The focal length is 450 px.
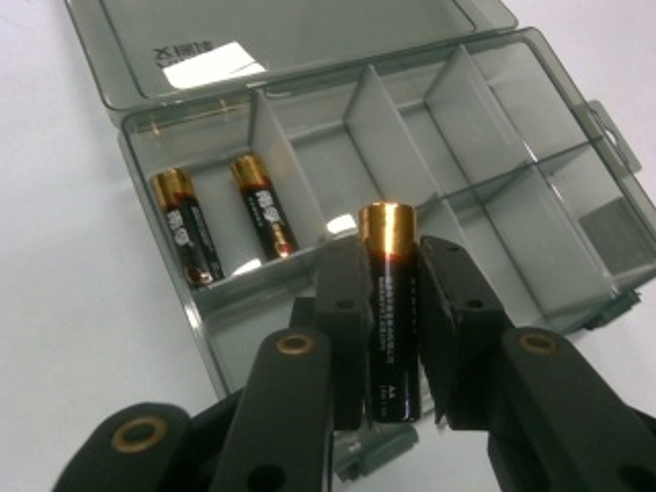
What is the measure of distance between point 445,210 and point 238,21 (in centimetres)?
14.2

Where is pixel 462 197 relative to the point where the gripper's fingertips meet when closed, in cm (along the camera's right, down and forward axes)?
(4.0, -2.7, 6.5)

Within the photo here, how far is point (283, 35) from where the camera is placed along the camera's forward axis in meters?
0.223

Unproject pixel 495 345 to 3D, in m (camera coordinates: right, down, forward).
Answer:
(0.026, 0.016, 0.069)

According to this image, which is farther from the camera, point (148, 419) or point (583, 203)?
point (583, 203)

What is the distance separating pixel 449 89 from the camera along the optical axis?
0.211 metres

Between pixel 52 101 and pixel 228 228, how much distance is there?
8.9 centimetres

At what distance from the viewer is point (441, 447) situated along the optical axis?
178mm

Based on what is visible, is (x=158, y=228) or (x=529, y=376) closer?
(x=529, y=376)

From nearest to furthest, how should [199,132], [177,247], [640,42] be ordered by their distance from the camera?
[177,247], [199,132], [640,42]

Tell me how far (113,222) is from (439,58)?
15.6 centimetres

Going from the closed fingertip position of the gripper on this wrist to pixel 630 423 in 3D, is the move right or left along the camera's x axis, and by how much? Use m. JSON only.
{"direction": "right", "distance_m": 0.021}

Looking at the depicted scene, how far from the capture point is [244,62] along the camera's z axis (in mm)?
212

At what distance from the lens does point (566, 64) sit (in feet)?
0.888

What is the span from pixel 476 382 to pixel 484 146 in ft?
0.516

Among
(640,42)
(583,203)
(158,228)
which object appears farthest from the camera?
(640,42)

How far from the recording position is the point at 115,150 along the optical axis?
7.34 inches

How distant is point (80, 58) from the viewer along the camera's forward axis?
0.196m

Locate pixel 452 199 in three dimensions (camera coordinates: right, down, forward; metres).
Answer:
(0.050, -0.018, 0.175)

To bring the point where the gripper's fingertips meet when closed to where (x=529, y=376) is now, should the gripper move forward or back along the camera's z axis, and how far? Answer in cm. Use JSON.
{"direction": "back", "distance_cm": 5.3}

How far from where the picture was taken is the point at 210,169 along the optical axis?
191mm

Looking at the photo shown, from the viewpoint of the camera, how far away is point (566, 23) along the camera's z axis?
283mm

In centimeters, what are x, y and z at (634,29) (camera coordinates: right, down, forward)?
(21.4, -15.1, 29.8)

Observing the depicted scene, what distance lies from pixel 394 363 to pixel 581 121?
0.178m

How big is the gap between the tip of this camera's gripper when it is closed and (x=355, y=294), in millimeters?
38
